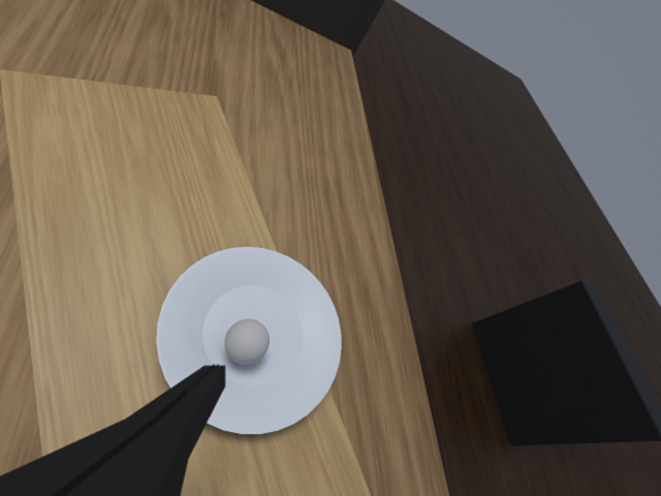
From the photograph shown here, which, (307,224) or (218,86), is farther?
(218,86)

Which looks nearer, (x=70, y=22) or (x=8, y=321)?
(x=8, y=321)

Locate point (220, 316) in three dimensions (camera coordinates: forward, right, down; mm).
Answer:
(321, -106, 66)

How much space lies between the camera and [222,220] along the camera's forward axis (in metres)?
0.378

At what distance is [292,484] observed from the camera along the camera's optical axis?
28.5cm

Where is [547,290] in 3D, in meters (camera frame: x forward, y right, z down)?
(2.477, 1.625, 0.320)

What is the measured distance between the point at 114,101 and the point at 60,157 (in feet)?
0.334

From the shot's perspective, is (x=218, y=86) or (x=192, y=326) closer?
(x=192, y=326)

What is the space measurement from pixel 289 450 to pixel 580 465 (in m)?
2.232

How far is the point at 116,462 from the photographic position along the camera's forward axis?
0.255ft

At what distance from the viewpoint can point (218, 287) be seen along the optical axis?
12.98 inches

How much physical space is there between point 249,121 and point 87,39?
0.210 m

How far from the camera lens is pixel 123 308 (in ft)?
0.947

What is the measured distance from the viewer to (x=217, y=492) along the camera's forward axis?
0.258m

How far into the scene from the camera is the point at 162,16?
1.638 feet

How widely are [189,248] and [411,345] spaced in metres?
0.288

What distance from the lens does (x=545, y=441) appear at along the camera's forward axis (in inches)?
57.70
